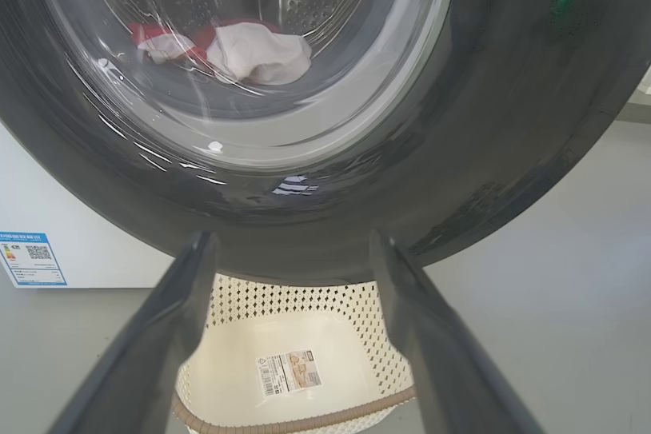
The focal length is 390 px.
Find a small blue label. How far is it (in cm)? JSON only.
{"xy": [25, 248], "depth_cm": 51.2}
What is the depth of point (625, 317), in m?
0.707
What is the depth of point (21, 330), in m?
0.542
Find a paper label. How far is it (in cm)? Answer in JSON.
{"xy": [288, 372], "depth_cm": 55.0}
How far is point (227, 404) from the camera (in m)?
0.507
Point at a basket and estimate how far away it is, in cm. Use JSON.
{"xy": [291, 338], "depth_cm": 58.8}
